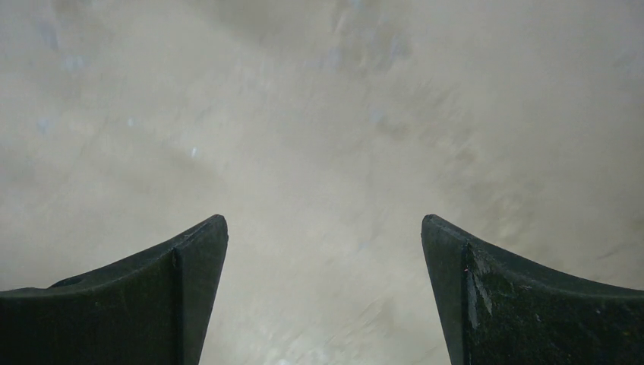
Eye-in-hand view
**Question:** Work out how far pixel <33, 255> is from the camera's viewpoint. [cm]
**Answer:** I'd say 30.7 centimetres.

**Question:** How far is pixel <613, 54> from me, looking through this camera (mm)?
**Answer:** Estimated at 353 millimetres.

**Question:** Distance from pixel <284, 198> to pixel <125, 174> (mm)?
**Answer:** About 157 millimetres, straight-line.

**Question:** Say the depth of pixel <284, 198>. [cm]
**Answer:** About 32.2 centimetres from the camera.

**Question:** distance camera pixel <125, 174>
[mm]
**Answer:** I'd estimate 319 millimetres.

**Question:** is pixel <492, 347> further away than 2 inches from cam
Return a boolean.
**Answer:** True

